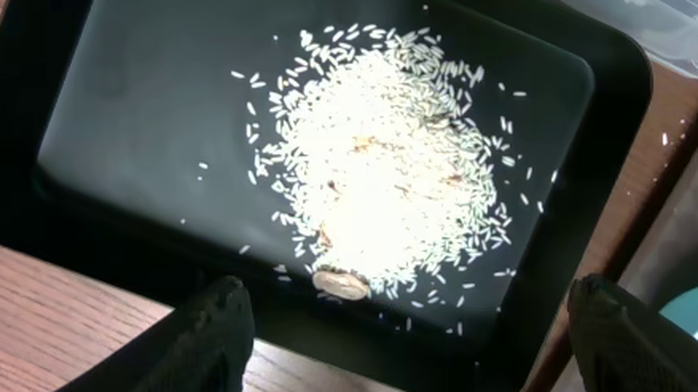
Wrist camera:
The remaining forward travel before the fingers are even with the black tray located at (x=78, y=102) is 6 inches.
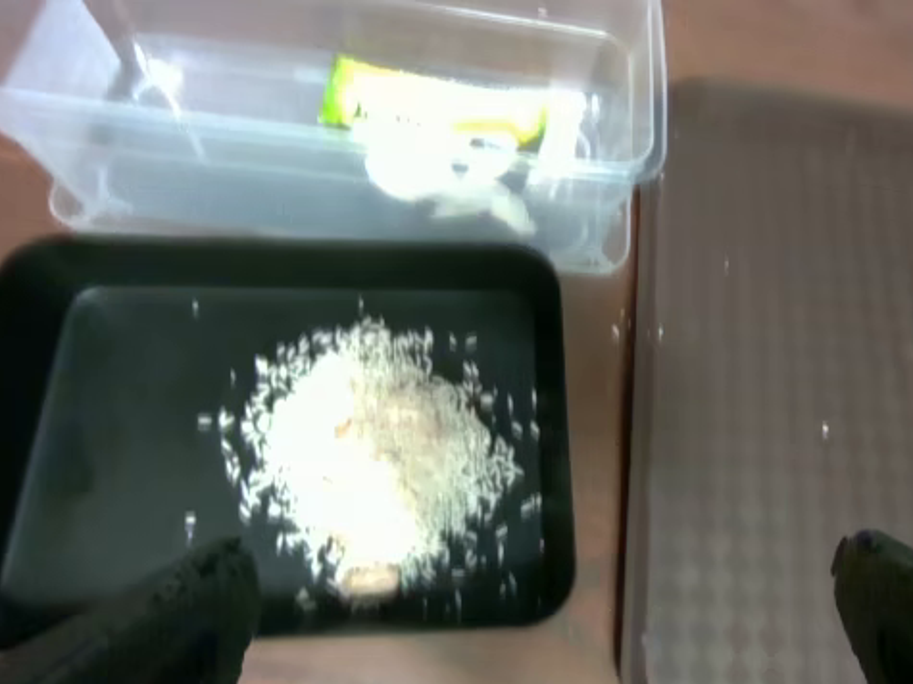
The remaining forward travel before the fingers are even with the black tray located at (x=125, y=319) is 9 inches.
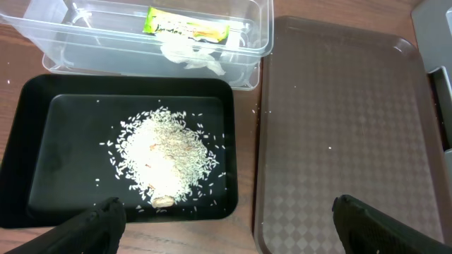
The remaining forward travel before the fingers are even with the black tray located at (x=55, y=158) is 7 inches.
